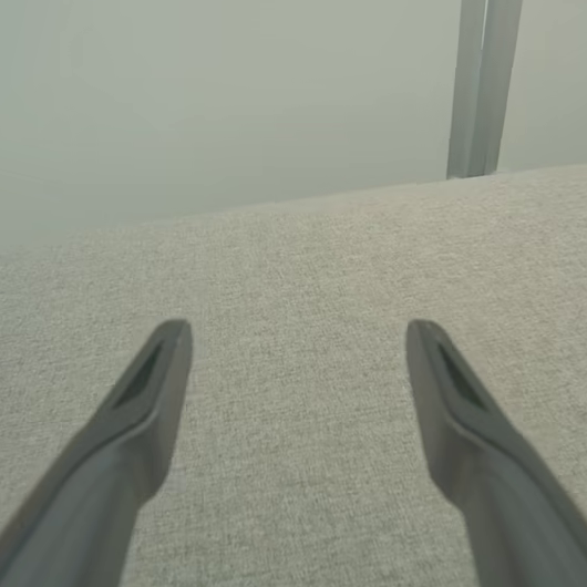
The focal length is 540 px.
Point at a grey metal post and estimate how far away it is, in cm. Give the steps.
Position in the image: (484, 48)
Opposite edges: (458, 49), (514, 54)
Size in pixels = √((514 - 458)² + (54 - 49)²) = 56 px
Actual size ≈ 7.0 cm
Depth = focal length × actual size / size in pixels = 540 × 7.0 / 56 = 67.5 cm
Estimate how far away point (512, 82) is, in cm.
66.5
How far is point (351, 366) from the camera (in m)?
0.232
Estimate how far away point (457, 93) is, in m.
0.664
